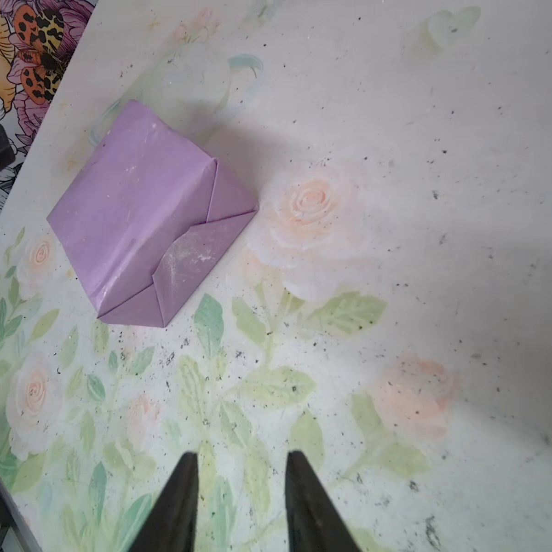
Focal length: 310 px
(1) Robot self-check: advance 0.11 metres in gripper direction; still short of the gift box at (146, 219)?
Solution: Yes.
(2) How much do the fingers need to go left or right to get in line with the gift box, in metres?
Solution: Left by 0.065 metres.
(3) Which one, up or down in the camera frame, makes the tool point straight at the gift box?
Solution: Up.
